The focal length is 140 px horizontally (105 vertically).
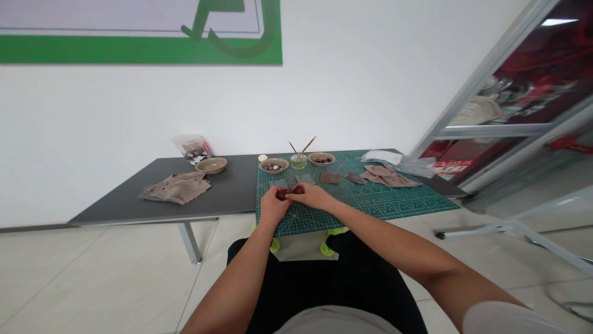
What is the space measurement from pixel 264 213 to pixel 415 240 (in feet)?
1.030

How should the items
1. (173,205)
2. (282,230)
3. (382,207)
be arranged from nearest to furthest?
(282,230) → (382,207) → (173,205)

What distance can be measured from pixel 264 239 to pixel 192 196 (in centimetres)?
30.7

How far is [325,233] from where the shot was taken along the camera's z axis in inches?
40.11

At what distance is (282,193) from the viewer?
428 mm

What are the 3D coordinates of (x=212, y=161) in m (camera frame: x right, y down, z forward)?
(-0.327, -0.031, 0.581)

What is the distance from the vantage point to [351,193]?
0.477 m

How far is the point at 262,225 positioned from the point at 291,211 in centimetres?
10.5

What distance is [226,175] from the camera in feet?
1.987

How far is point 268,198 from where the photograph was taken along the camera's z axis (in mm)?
374

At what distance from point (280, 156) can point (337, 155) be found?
0.912 ft

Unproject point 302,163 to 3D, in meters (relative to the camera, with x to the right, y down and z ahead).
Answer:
(0.034, -0.022, 0.590)

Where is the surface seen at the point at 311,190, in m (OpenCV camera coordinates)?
(0.046, 0.078, 0.375)

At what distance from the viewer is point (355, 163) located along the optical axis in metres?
0.631

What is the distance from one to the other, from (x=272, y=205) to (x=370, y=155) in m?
0.530

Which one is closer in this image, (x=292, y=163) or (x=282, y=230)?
(x=282, y=230)

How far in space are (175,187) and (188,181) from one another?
0.139ft

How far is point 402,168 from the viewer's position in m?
0.544

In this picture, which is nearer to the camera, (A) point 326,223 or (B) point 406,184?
(A) point 326,223

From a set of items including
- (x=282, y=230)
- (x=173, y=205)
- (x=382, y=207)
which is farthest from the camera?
(x=173, y=205)

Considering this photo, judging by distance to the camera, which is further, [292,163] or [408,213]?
[292,163]

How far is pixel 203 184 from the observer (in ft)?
1.668

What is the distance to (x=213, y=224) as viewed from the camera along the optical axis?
1.137 m
